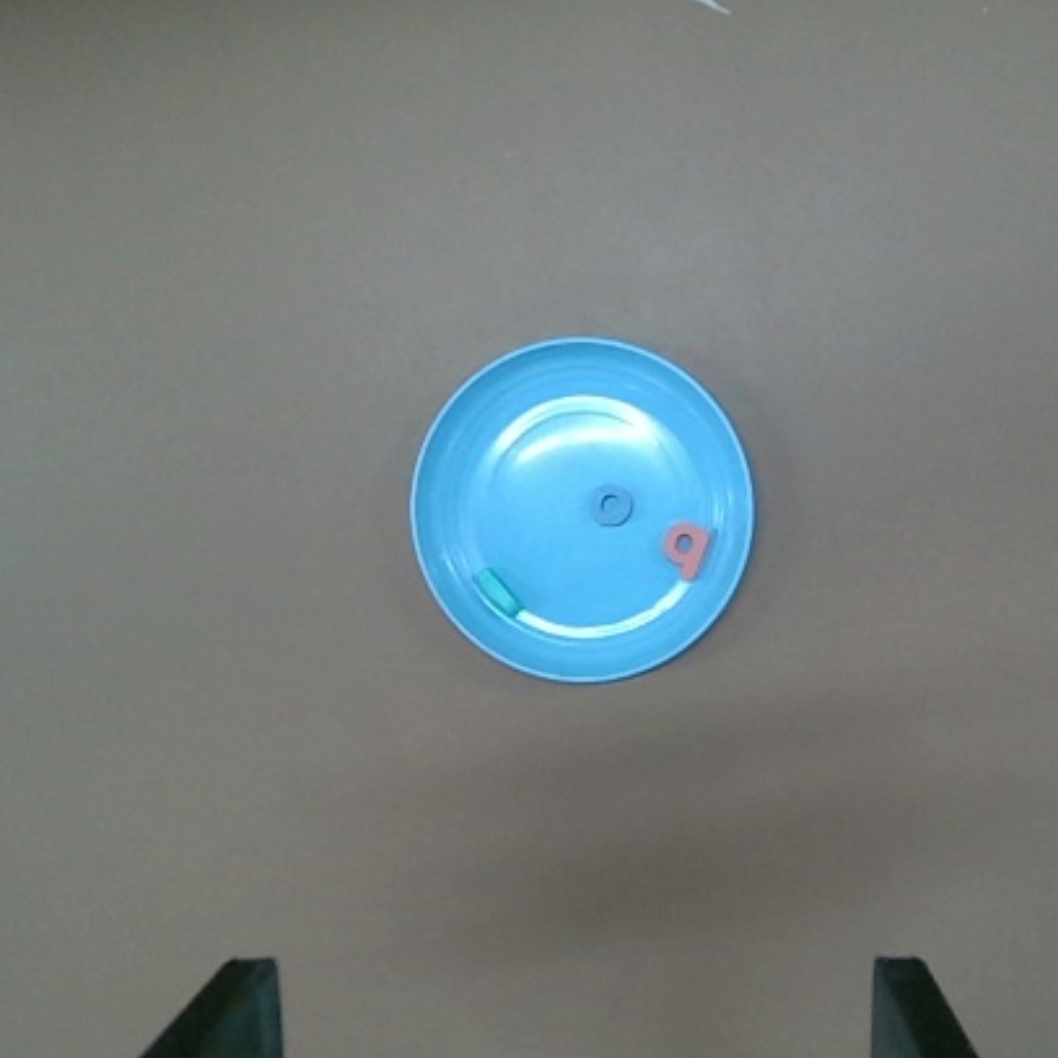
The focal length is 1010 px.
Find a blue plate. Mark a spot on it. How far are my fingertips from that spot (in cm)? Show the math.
Where the fingertips would meet: pixel (580, 979), depth ≈ 16.4 cm
Blue plate: pixel (558, 641), depth ≈ 59.8 cm
Ahead = object depth − fingertip depth = 59.8 − 16.4 = 43.4 cm
Right of the fingertips ≈ -4.0 cm
Down from the fingertips ≈ -3.7 cm
Total distance = √(ahead² + right² + down²) = √(43.4² + (-4.0)² + (-3.7)²) = 43.7 cm
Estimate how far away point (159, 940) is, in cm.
63.7
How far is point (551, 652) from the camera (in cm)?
59.5
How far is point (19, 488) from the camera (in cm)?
60.7
